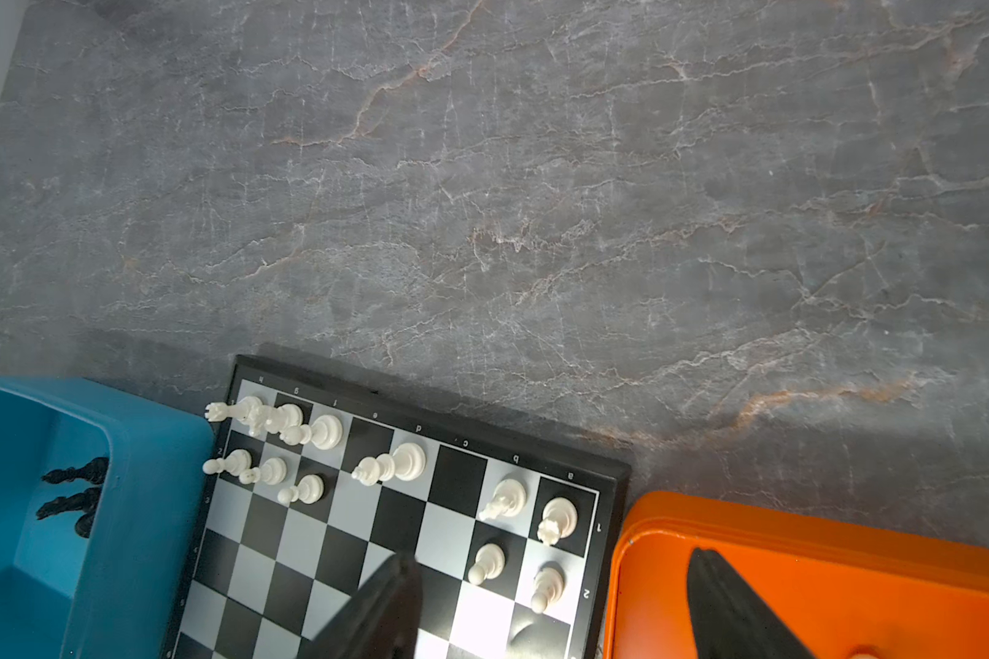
<question>Would the black pawn seen at column 92, row 472 mostly fit inside a crop of the image's right half?</question>
<answer>No</answer>
<question>If the orange tray seen at column 980, row 628 must end up exactly halfway across the photo, which way does it travel, right or left?</question>
<answer>Left</answer>
<question>If you kept only the pixel columns with index above width / 2, would the black pawn seen at column 92, row 472 still be visible?</question>
<answer>No</answer>
